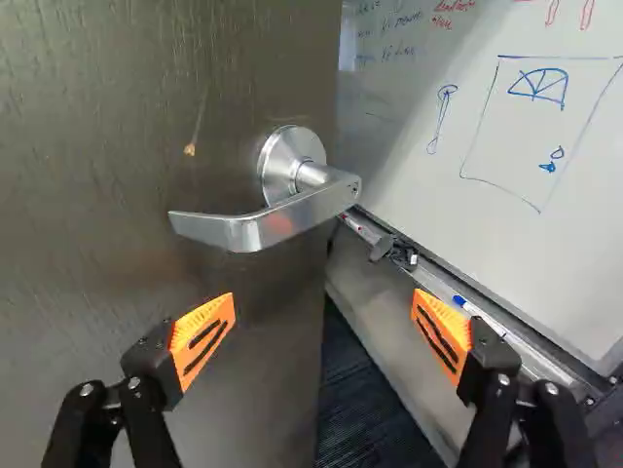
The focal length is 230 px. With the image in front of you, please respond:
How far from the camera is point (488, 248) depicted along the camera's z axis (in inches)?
19.88

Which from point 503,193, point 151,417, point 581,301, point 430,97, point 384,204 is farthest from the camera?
point 384,204

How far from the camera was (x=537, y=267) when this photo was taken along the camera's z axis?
1.406 ft

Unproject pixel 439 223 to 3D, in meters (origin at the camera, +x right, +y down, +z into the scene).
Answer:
(0.314, -0.053, 0.606)

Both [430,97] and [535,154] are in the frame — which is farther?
[430,97]

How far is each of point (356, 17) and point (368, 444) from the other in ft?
4.773

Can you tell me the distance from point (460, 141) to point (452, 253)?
26.4 centimetres

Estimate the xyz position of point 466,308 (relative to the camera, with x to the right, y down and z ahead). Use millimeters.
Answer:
(338, 149, 529)

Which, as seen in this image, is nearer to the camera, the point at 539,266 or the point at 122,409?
the point at 122,409

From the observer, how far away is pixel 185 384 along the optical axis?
0.121 metres

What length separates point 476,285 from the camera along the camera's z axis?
54.0cm

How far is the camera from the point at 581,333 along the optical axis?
38.6cm

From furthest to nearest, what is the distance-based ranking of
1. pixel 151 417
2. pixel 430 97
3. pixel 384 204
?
pixel 384 204 → pixel 430 97 → pixel 151 417

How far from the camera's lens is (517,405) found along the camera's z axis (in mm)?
96

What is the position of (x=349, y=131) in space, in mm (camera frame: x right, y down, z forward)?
(112, -424, 867)

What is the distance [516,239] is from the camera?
451 mm

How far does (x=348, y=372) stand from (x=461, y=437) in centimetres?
46.4

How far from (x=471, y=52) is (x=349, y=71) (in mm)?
454

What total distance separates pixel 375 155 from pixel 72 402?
82.0cm

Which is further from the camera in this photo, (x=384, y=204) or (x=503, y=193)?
(x=384, y=204)

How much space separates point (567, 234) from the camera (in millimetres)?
380

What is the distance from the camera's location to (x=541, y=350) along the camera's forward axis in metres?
0.426

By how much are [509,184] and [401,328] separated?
2.373 ft
